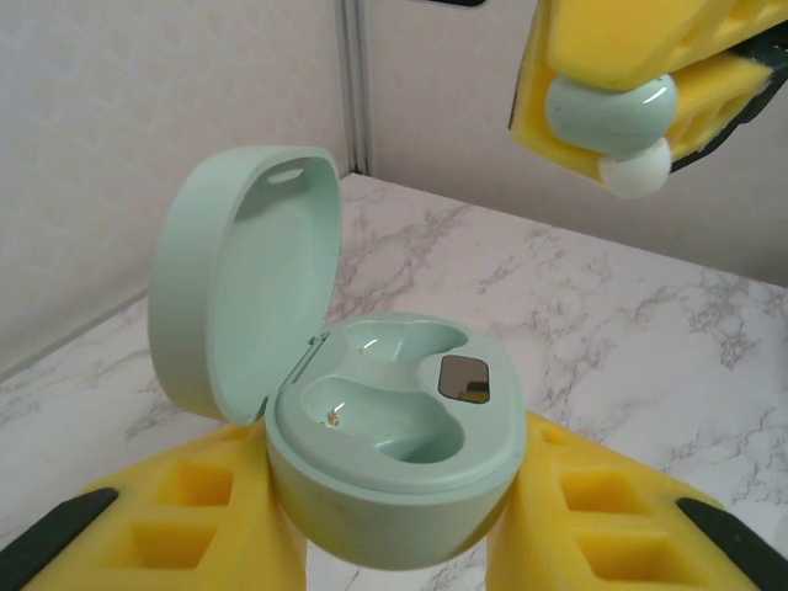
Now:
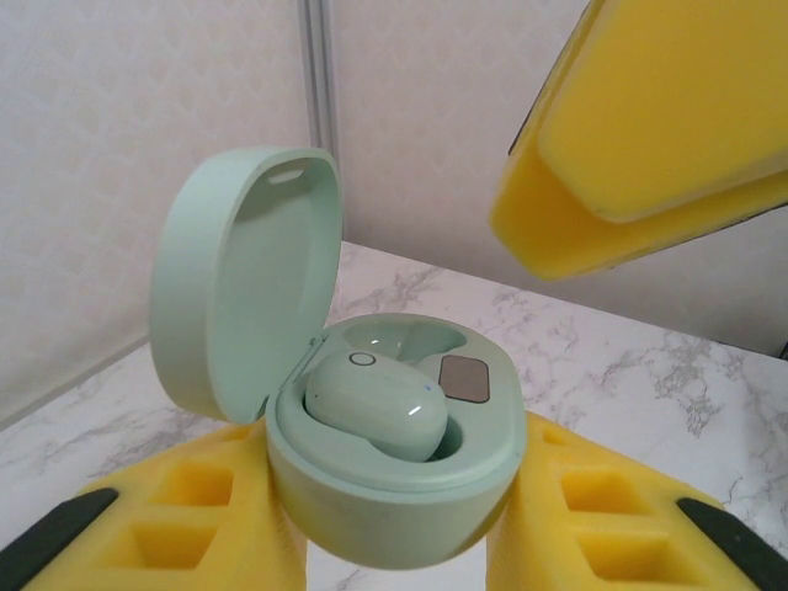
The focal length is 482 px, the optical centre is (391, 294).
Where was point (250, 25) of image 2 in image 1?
out of view
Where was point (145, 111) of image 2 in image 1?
[176, 37]
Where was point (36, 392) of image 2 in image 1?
[83, 317]
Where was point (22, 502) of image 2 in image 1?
[80, 412]
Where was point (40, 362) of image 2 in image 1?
[85, 289]
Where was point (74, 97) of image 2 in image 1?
[106, 20]
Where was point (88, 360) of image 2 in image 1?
[129, 289]
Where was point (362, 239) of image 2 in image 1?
[392, 177]
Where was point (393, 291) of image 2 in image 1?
[424, 226]
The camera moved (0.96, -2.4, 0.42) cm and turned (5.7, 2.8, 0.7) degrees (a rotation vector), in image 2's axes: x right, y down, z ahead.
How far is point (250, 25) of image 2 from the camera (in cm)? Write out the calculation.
Same point in image 1: out of view, so can't triangulate
Estimated depth ≈ 64.8 cm
